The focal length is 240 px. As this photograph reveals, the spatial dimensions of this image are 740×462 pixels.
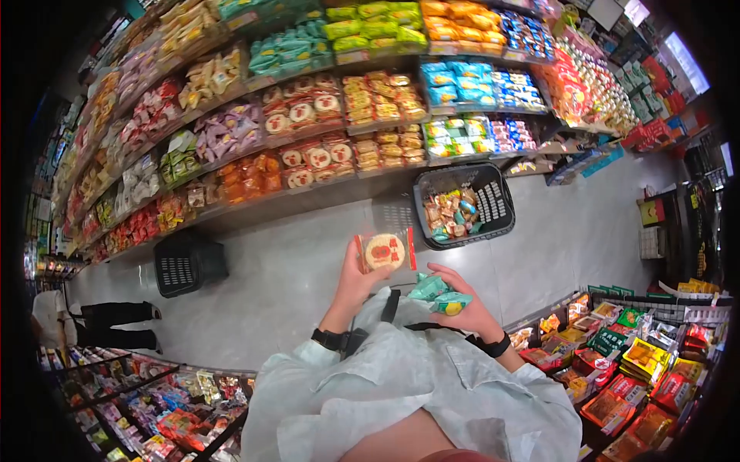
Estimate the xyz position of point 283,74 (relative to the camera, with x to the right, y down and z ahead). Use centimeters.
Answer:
(-30.0, -51.9, 58.3)

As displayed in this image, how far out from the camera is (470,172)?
4.015 ft

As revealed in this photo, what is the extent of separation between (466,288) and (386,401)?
0.28 metres

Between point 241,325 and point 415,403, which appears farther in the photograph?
point 241,325

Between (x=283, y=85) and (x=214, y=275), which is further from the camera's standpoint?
(x=214, y=275)

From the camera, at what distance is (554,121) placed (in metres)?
0.79

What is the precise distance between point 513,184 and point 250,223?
187.5cm

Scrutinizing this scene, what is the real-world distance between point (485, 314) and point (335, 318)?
0.938ft

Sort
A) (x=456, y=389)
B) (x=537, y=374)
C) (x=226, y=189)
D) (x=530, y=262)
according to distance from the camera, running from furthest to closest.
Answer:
(x=530, y=262) > (x=226, y=189) > (x=537, y=374) > (x=456, y=389)

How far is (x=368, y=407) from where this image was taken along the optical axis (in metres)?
0.19

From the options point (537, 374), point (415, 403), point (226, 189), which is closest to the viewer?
point (415, 403)

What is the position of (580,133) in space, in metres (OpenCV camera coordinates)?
(1.181, -0.599, 0.898)

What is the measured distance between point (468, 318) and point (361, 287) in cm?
20.9

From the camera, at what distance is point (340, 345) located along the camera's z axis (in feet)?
1.39

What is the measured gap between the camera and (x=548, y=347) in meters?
1.06

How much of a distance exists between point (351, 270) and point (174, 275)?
5.534ft

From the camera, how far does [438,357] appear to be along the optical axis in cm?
34.1

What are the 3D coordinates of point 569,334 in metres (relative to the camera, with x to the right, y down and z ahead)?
(1.201, 0.616, 1.026)

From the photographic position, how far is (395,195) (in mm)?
1544

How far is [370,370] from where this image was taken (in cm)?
28.0

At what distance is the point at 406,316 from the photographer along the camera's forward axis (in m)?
0.55

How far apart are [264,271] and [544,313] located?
2.03 meters

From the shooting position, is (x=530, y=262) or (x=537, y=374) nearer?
(x=537, y=374)
